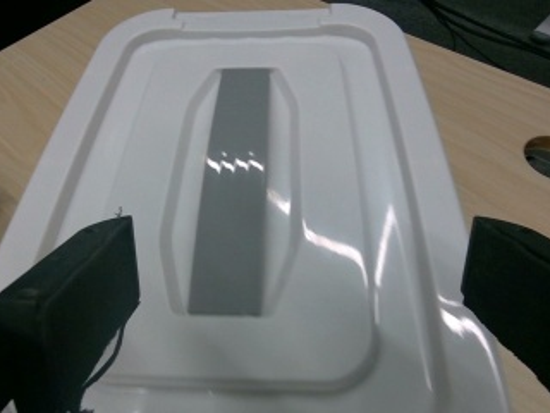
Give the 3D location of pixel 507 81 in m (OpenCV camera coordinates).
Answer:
(0.230, -0.123, 0.372)

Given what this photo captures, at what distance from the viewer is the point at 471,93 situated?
0.365 m

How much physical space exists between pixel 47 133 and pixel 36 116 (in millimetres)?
31

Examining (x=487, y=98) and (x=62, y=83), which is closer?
(x=487, y=98)

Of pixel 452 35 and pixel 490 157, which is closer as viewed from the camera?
pixel 490 157

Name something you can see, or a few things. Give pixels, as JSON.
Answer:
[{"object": "grey strip", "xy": [236, 197]}]

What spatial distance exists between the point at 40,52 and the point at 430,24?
57.82 inches

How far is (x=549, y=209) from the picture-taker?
0.293 m

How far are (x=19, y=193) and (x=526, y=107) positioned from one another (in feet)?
1.533

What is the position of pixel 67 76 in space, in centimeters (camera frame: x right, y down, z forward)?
(-22.6, -14.2, 40.0)

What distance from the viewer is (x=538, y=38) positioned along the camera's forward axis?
1.378 meters

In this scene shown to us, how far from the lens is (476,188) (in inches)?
12.00

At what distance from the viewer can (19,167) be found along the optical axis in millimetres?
335

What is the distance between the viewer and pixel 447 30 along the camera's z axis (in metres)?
1.449

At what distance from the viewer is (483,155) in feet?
1.059

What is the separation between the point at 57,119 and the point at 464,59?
0.422 metres

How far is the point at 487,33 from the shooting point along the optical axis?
56.17 inches

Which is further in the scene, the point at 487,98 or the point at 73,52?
the point at 73,52
